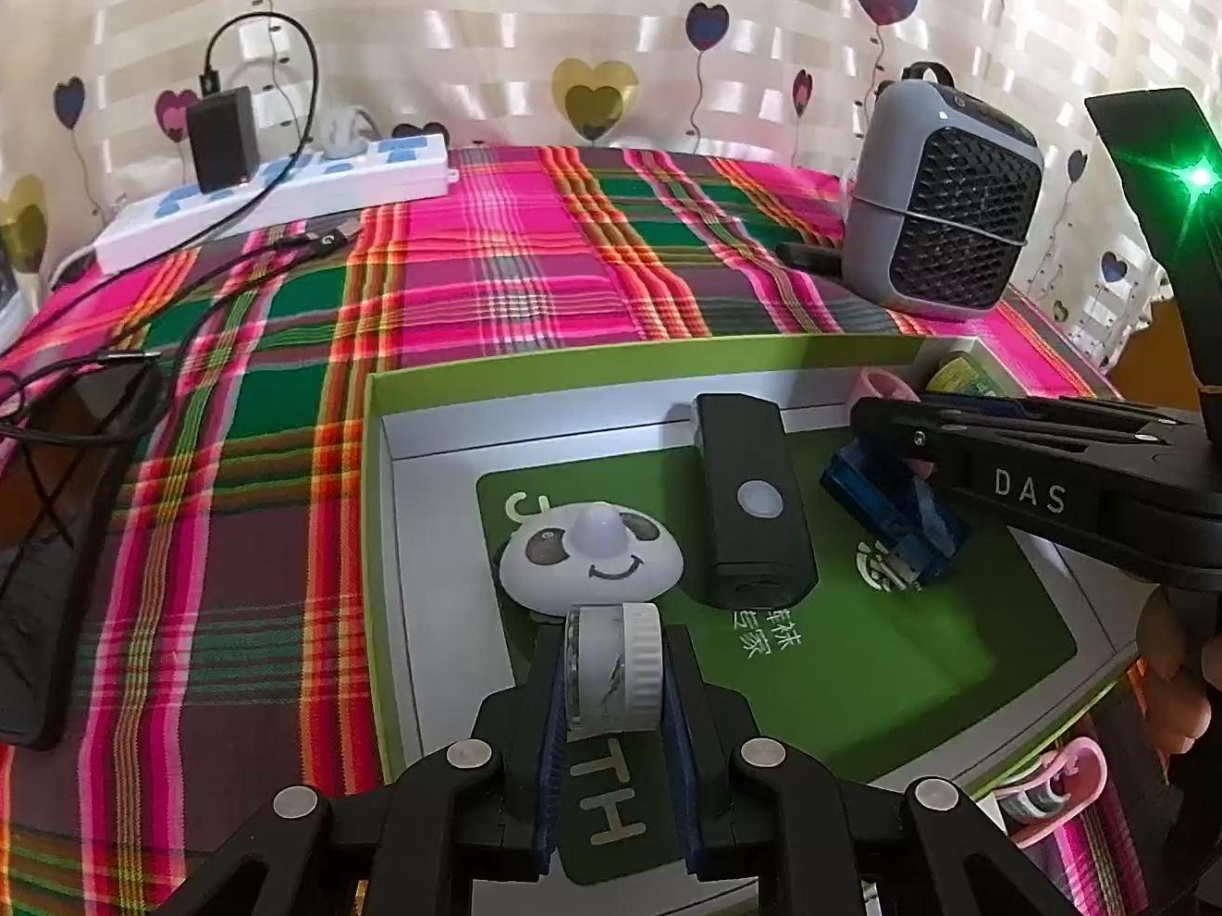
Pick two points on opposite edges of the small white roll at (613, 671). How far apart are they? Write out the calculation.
True size ≈ 2.7 cm
Edges: (610, 605), (617, 734)
Apparent size = √((617 - 610)² + (734 - 605)²) = 129 px
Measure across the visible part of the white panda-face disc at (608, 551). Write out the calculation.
True size ≈ 4.5 cm
Edges: (495, 572), (676, 540)
Apparent size = √((676 - 495)² + (572 - 540)²) = 184 px
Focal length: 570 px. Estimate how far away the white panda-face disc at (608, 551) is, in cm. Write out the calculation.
Distance from the camera = focal length × true size / apparent size = 570 × 4.5 / 184 = 13.9 cm
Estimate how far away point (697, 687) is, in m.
0.09
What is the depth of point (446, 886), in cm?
5.2
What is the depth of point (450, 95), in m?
0.34
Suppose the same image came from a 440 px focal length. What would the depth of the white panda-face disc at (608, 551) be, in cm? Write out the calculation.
Distance from the camera = focal length × true size / apparent size = 440 × 4.5 / 184 = 10.8 cm
